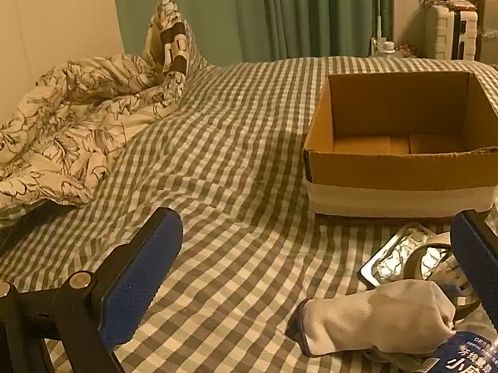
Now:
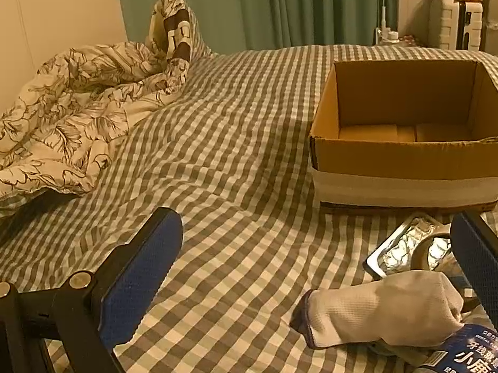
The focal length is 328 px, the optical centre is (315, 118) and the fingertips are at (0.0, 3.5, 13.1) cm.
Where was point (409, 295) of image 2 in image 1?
[401, 304]
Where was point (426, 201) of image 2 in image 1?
[419, 211]
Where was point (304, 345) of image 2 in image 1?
[299, 352]
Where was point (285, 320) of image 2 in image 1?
[281, 329]
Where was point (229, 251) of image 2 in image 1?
[226, 262]
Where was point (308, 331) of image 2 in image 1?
[303, 339]
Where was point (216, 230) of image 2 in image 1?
[212, 242]
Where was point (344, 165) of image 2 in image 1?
[338, 177]
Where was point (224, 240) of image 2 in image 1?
[221, 251]
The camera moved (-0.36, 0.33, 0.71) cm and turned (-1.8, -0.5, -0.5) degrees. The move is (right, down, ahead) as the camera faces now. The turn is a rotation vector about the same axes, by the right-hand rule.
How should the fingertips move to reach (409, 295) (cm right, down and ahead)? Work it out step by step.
In image 1: (401, 304)
Lens distortion: too large to triangulate
Depth ≈ 21.1 cm
Right of the camera ≈ 7.0 cm
Down from the camera ≈ 13.2 cm
Offset = (right, down, depth) - fingertips = (7.0, 13.2, 21.1) - (0.0, 3.5, 13.1) = (7.0, 9.7, 8.0) cm
Between the fingers? no
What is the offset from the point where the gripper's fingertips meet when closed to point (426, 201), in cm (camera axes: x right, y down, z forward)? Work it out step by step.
In image 1: (419, 211)
Lens distortion: small
With the camera's turn undone = (419, 211) rotated by (1.8, 0.5, 0.5) degrees = (421, 201)
Parallax in x = 421 - 426 = -5 px, too small to triangulate
Depth ≈ 33.3 cm
Right of the camera ≈ 12.0 cm
Down from the camera ≈ 9.0 cm
Offset = (right, down, depth) - fingertips = (12.0, 9.0, 33.3) - (0.0, 3.5, 13.1) = (12.0, 5.5, 20.2) cm
Between the fingers? no
